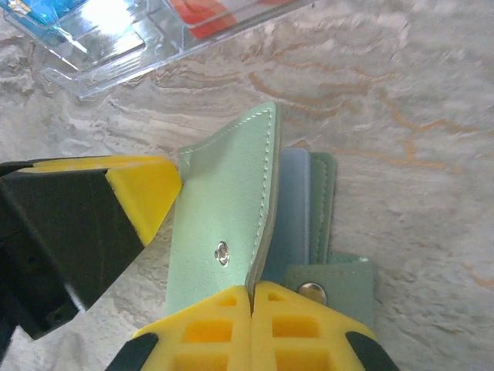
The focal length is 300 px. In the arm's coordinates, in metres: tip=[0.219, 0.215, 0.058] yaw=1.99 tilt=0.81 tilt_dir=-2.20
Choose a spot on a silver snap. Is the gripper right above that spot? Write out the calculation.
Silver snap: at (221, 254)
Spot straight below the gripper: (296, 287)
Gap right in the image: about -0.019 m
Gap up in the image: about 0.015 m
Image right, in the arm's axes = (cos(yaw), sin(yaw)) = (cos(1.99), sin(1.99)) = (-0.407, 0.913)
Image up, in the arm's axes = (-sin(yaw), cos(yaw)) = (-0.913, -0.407)
Move = gap right * image right + gap up * image up = -0.019 * (-0.407, 0.913) + 0.015 * (-0.913, -0.407) = (-0.006, -0.023) m
Target = tip + move = (0.219, 0.215) + (-0.006, -0.023) = (0.213, 0.192) m
Distance to move = sqrt((-0.006)^2 + (-0.023)^2) = 0.024 m
Lined up (within 0.02 m)? 0.024 >= 0.02, so no
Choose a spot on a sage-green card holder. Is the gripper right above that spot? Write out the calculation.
Sage-green card holder: at (225, 204)
Spot straight below the gripper: (296, 287)
Gap right in the image: about -0.017 m
Gap up in the image: about 0.034 m
Image right, in the arm's axes = (cos(yaw), sin(yaw)) = (cos(1.99), sin(1.99)) = (-0.407, 0.913)
Image up, in the arm's axes = (-sin(yaw), cos(yaw)) = (-0.913, -0.407)
Move = gap right * image right + gap up * image up = -0.017 * (-0.407, 0.913) + 0.034 * (-0.913, -0.407) = (-0.024, -0.029) m
Target = tip + move = (0.219, 0.215) + (-0.024, -0.029) = (0.195, 0.186) m
Distance to move = sqrt((-0.024)^2 + (-0.029)^2) = 0.038 m
Lined up (within 0.02 m)? 0.038 >= 0.02, so no
